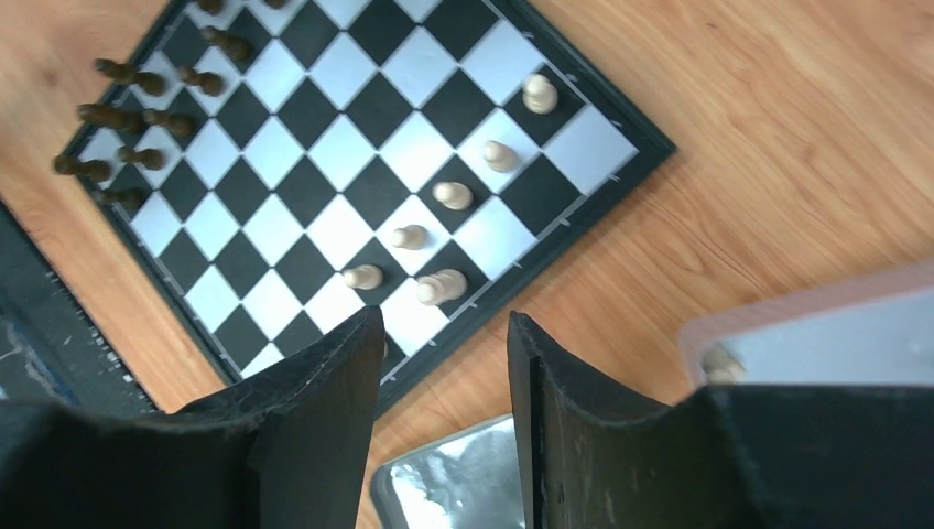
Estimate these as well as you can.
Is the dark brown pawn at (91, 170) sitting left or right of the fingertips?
left
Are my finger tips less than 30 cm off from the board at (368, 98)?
yep
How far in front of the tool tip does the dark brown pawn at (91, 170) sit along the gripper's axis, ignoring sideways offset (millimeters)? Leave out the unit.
188
